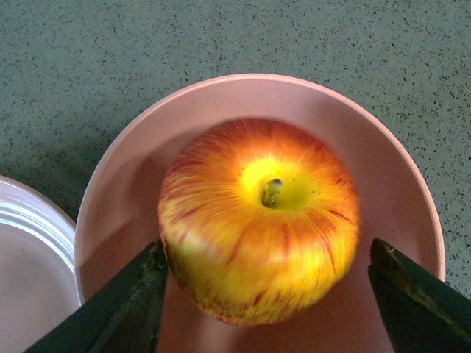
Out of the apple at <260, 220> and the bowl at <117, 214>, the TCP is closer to the apple.
